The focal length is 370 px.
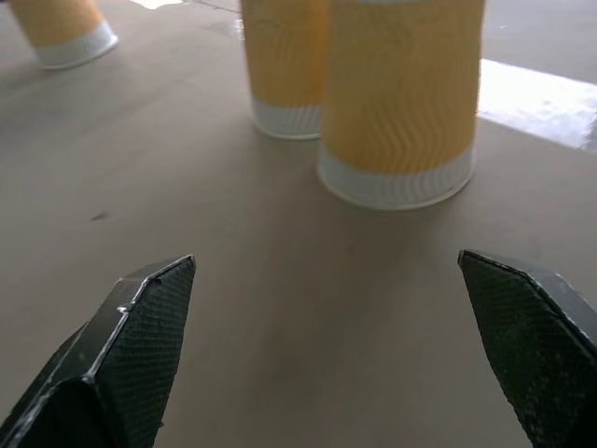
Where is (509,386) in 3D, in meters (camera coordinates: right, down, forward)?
(0.046, 0.035, 0.078)

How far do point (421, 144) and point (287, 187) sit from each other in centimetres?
7.0

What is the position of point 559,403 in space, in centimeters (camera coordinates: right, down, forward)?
(4.7, 3.1, 6.4)

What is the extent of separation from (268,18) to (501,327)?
16.3cm

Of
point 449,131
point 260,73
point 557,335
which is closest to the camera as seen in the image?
point 557,335

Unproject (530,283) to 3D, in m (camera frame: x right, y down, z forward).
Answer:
(0.047, 0.012, 0.073)

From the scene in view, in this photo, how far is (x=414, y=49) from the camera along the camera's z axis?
0.122 m

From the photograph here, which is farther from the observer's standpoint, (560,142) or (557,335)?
(560,142)

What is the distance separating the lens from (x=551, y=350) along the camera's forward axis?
0.064 m

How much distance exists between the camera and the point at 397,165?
0.157 metres

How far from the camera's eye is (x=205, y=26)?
35.3cm

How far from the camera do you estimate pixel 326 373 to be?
12.2 cm

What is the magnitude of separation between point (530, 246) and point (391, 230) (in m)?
0.055

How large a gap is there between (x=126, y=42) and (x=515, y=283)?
0.400m

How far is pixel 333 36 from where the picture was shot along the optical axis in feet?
0.449

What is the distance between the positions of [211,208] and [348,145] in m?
0.077

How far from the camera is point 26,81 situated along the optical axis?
33.4 centimetres

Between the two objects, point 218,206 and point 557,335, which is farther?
point 218,206

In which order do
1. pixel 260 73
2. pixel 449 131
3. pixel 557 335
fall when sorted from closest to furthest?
pixel 557 335
pixel 449 131
pixel 260 73

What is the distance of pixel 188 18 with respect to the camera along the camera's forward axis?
37.4 cm

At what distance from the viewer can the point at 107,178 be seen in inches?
8.64

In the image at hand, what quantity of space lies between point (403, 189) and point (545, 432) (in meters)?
0.111

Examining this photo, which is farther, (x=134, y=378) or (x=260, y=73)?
(x=260, y=73)
